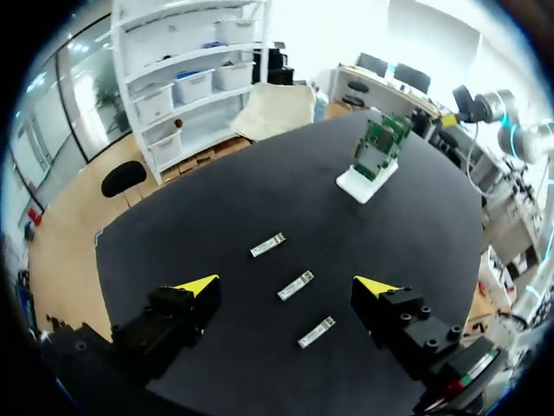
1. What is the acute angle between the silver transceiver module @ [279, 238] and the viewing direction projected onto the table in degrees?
52
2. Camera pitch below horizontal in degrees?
53
